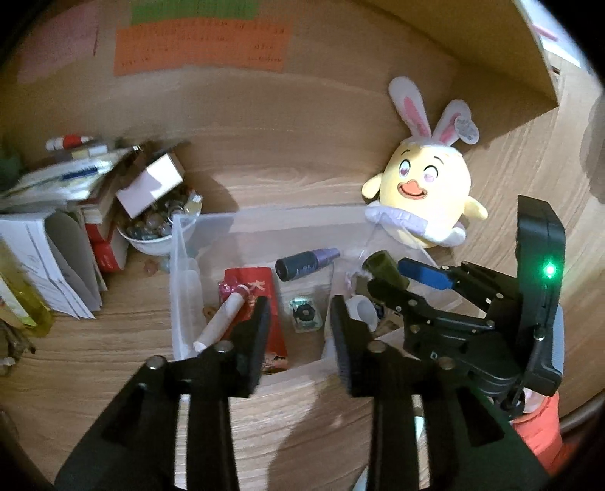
- For this image, determine the depth of the spot at pixel (124, 294).
- 0.201 meters.
- Could you estimate how much farther the spot at pixel (453, 194) is from the camera than the spot at pixel (166, 95)?
- 0.085 meters.
- In terms of distance to the camera, which is greater: the spot at pixel (202, 173) or the spot at pixel (350, 383)?
- The spot at pixel (202, 173).
- So is the spot at pixel (380, 51) further from the camera than 0.1 meters, would you say?
- Yes.
- how far away is the spot at pixel (380, 51) from the spot at pixel (453, 194)
- 0.236 meters.
- What's the depth of the spot at pixel (348, 352) in this frame?
- 0.081 meters.
